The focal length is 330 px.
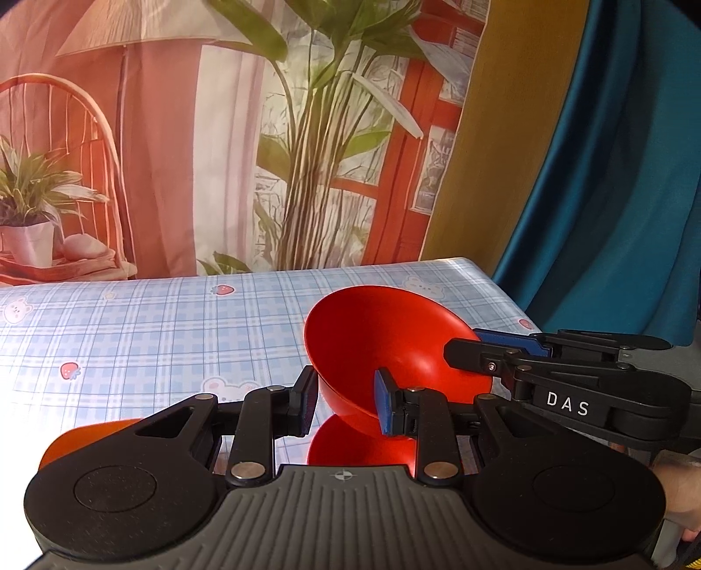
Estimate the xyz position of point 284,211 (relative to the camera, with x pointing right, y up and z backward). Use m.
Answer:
(-0.088, 0.123, -0.475)

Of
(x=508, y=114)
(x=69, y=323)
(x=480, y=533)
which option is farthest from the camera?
(x=508, y=114)

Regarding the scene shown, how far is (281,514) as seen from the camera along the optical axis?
0.048 meters

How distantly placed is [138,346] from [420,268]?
0.425m

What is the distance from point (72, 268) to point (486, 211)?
74.6cm

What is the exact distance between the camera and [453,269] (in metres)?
0.546

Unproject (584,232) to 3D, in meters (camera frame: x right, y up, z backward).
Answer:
(0.384, 0.099, -0.415)

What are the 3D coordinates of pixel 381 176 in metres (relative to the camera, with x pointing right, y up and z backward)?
(0.056, 0.175, -0.469)

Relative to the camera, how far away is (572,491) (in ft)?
0.146

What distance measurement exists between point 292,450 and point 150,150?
0.404m

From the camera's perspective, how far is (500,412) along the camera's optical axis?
0.269 feet

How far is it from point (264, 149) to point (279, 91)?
8.4cm

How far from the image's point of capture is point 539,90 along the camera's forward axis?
0.419 meters

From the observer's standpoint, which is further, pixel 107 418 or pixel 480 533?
pixel 107 418

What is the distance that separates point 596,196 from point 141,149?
67.7cm

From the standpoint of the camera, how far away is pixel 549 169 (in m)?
0.515

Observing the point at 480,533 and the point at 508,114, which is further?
the point at 508,114

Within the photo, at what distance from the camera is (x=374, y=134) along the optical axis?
1.390 ft

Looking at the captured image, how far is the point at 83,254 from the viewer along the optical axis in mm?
410

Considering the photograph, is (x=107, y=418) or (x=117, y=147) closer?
(x=107, y=418)

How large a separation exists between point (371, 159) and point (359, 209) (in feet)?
0.265

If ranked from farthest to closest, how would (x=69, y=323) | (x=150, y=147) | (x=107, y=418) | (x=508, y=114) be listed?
(x=508, y=114)
(x=150, y=147)
(x=69, y=323)
(x=107, y=418)

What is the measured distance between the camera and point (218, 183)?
42.1 cm
